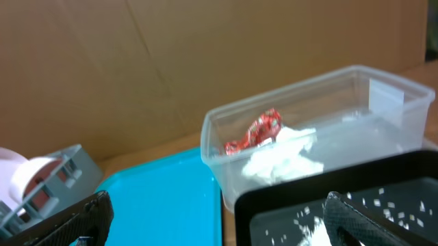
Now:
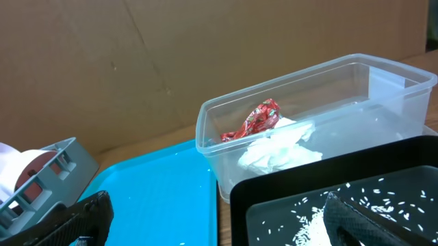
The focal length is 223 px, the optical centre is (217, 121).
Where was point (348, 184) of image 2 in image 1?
[349, 195]
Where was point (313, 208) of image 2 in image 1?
[315, 218]
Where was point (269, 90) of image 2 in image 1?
[272, 101]
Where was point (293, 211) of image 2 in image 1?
[296, 221]
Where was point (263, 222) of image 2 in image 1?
[267, 232]
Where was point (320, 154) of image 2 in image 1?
[322, 165]
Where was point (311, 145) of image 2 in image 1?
[313, 156]
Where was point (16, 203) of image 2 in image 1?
[24, 211]
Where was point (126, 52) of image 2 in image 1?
[132, 62]
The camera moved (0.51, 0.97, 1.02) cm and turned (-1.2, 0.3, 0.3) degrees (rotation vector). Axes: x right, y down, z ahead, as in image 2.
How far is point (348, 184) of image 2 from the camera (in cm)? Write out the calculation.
Match in image 1: (349, 195)
Lens distortion: small
Corrected for the turn = (349, 195) rotated by (1.2, -0.3, -0.3) degrees = (347, 189)
Shift in y = 189 - 184 = 5 px, too small to triangulate
Depth by eye ≈ 29.0 cm
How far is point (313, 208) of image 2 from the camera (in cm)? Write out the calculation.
Match in image 1: (315, 218)
Lens distortion: small
Corrected for the turn = (315, 218) rotated by (1.2, -0.3, -0.3) degrees = (313, 212)
Shift in y = 212 - 208 = 4 px, too small to triangulate
Depth by eye ≈ 27.8 cm
